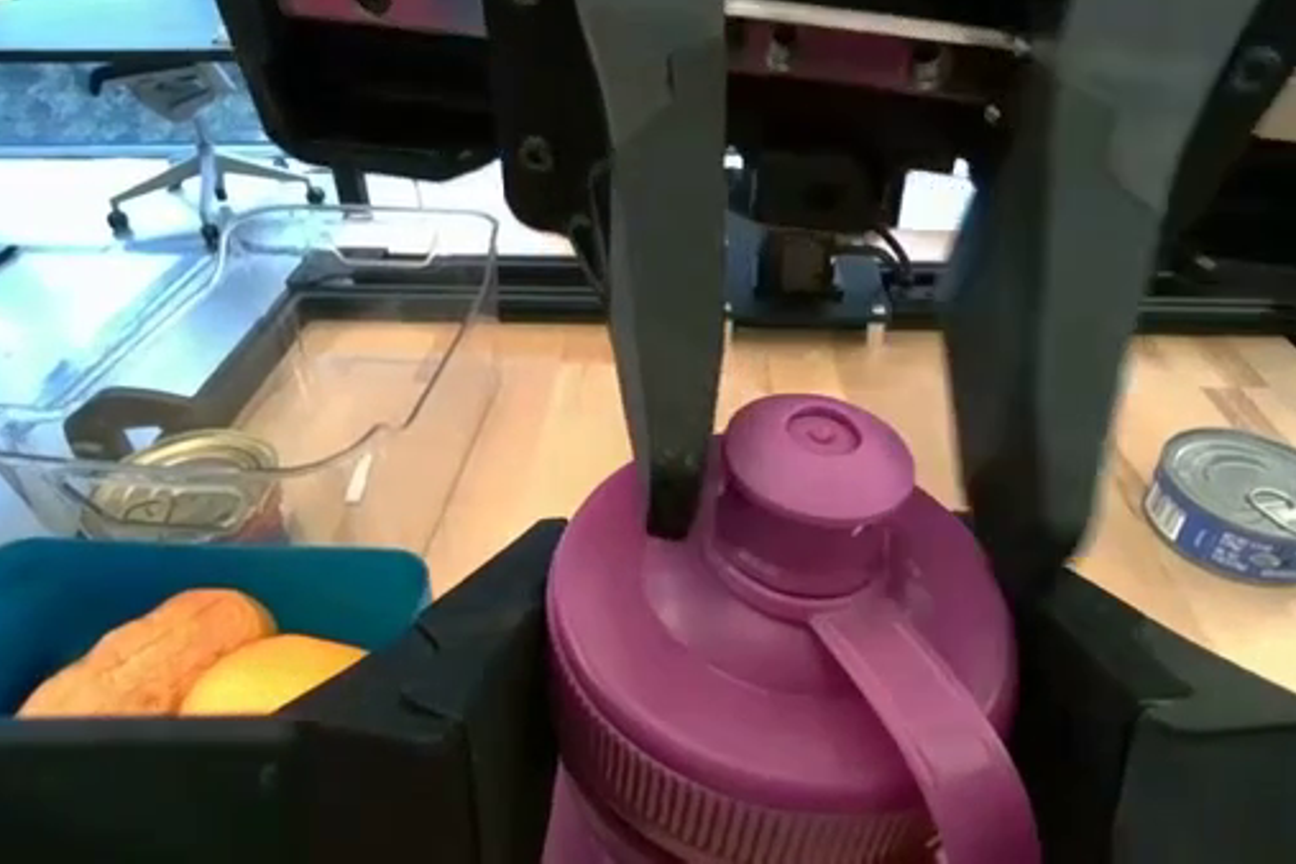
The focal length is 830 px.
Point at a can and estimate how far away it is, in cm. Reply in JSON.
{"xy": [1251, 509], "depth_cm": 39.8}
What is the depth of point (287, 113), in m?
0.114
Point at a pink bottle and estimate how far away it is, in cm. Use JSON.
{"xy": [786, 663], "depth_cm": 7.4}
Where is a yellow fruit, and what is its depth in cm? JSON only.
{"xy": [285, 663], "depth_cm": 28.6}
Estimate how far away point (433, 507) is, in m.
0.451
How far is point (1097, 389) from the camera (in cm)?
7.9
